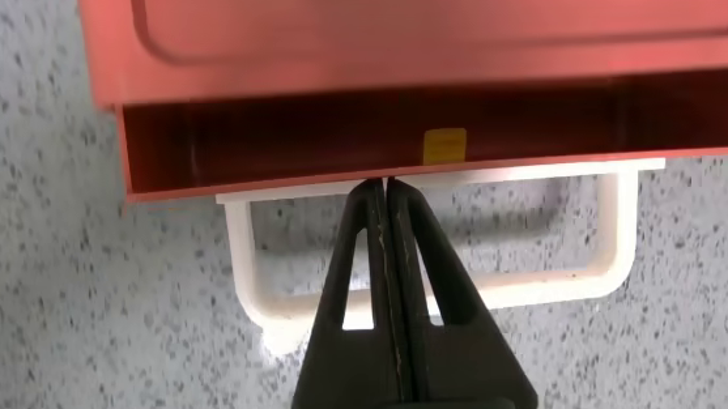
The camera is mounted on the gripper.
[INFO] nearest to cam (the point at [479, 120]|the point at [222, 60]): The point at [222, 60].
[INFO] direct distance the point at [479, 120]–the point at [668, 324]: 0.151 m.
[INFO] the point at [49, 84] depth (from camera): 0.167 m.
[INFO] depth at the point at [307, 132]: 0.168 m.
[INFO] closer to viewer the point at [630, 43] vs the point at [668, 324]: The point at [630, 43].
[INFO] the point at [201, 404] camera depth: 0.190 m.
